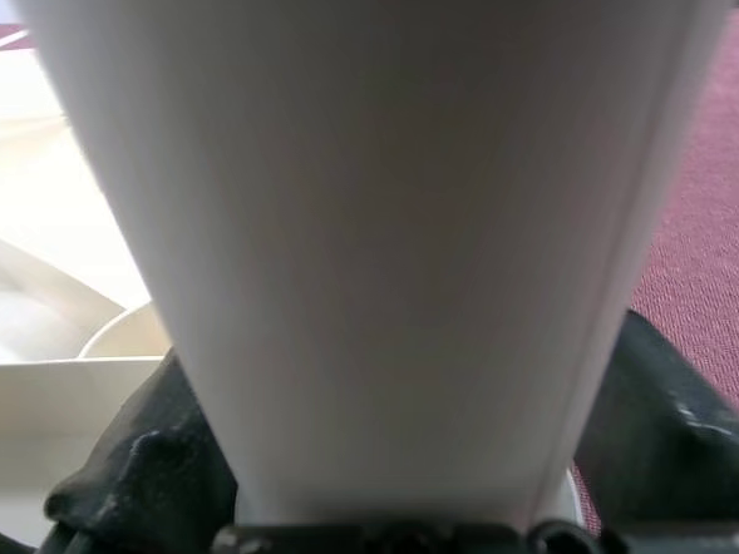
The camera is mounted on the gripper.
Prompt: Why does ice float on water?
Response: Ice floats because it is less dense than liquid water.

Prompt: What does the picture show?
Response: A close-up of a white paper cup between dark gripper fingers, with white items on the left and a reddish-purple textured surface on the right.

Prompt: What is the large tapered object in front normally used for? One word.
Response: Drinking

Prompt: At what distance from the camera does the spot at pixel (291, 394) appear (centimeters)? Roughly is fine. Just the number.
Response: 6

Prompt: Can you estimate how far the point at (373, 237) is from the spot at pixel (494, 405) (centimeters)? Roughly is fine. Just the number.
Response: 3

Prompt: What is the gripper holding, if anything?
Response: A white paper cup

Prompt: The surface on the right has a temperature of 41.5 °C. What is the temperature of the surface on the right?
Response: The surface on the right is at 41.5 °C.

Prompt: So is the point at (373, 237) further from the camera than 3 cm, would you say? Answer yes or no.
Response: Yes

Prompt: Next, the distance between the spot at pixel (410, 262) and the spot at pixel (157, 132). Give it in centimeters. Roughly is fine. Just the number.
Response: 3

